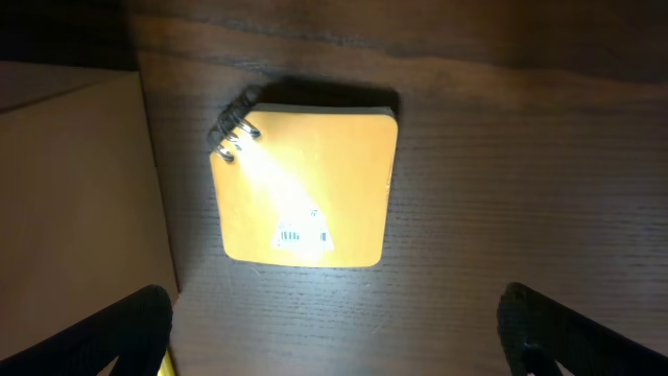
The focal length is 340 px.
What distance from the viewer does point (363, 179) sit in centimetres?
14.7

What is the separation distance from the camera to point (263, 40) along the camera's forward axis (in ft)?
0.442

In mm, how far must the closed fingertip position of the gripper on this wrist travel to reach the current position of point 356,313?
119

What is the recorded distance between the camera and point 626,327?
0.652 feet

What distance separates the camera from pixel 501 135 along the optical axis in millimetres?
148

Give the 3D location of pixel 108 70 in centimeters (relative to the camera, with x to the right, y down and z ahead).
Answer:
(-9.3, -4.8, 13.9)

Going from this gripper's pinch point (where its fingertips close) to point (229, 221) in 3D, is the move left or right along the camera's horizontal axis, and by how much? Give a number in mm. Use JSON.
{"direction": "left", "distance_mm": 48}

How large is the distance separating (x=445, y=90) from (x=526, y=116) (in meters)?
0.037

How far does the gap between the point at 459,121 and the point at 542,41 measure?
0.136 ft

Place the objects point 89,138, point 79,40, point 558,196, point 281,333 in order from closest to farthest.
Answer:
1. point 89,138
2. point 79,40
3. point 558,196
4. point 281,333

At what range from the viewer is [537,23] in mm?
127

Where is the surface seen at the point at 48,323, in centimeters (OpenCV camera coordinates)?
(-8.8, 4.3, 10.4)

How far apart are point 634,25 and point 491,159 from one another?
0.068 m

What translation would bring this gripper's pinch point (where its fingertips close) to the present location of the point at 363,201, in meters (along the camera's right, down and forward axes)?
(0.015, -0.028, 0.058)

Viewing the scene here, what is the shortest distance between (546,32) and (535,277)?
0.413 feet

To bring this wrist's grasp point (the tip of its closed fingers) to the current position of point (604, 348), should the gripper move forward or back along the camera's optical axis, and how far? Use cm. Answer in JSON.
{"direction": "back", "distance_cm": 3.3}

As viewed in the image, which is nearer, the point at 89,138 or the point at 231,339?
the point at 89,138

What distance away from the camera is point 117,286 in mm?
138

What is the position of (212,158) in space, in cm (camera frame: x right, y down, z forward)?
(-5.1, -1.2, 14.4)

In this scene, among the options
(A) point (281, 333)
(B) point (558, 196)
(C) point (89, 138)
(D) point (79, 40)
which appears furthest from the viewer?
(A) point (281, 333)

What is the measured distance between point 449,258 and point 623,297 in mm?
104

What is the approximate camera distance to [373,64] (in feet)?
0.448

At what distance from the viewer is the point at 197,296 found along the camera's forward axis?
204mm

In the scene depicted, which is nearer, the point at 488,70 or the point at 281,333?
the point at 488,70

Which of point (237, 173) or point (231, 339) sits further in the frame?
point (231, 339)

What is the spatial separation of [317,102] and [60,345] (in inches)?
4.53

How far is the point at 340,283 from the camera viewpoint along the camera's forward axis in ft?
0.635
